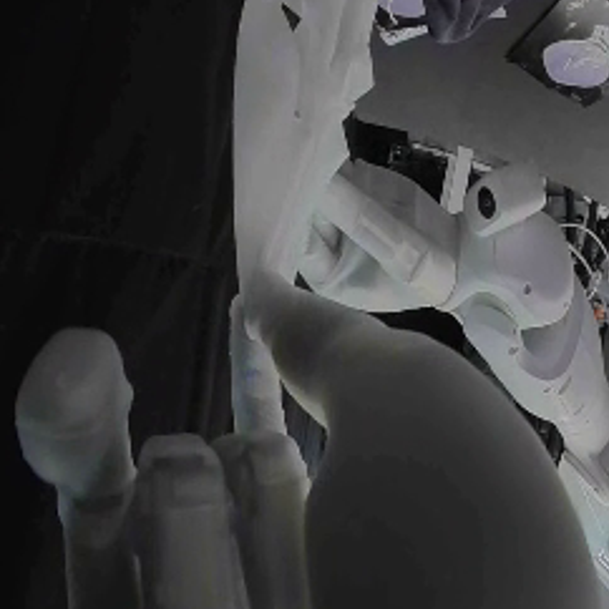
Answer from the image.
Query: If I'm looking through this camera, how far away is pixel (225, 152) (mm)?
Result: Around 766 mm.
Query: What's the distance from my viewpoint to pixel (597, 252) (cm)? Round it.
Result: The depth is 63 cm.
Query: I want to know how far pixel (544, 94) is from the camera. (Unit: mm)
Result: 387 mm, roughly.
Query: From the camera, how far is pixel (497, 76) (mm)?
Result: The camera is 413 mm from pixel (497, 76).
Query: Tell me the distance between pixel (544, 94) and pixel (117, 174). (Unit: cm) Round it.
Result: 63 cm or so.
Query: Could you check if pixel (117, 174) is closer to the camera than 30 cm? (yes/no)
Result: no
